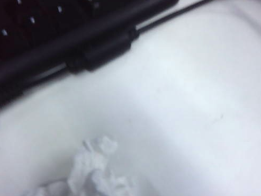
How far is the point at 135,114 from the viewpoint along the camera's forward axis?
6.00 inches

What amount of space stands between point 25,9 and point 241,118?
0.157 meters

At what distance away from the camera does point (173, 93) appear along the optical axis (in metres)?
0.162

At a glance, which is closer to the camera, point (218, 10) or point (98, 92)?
point (98, 92)

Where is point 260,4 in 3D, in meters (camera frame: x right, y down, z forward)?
(0.112, -0.080, 0.210)

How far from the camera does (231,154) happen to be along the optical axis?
0.470 ft

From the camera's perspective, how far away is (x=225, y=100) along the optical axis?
0.530 ft

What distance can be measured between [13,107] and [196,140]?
115mm

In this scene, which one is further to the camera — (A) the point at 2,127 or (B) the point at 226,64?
(B) the point at 226,64

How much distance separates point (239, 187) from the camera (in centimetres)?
13.4

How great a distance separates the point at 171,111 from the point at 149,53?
1.91 inches

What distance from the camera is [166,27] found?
0.626 ft

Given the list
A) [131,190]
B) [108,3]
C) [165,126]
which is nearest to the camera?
[131,190]

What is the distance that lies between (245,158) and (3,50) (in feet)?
0.522

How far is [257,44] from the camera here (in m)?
0.187

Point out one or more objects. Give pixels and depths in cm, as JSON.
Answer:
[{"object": "crumpled wad", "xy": [94, 186], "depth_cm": 10.7}]

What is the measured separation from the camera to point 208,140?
147 millimetres

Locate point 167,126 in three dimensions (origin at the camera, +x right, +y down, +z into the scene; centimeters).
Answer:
(2.3, 1.8, 15.0)
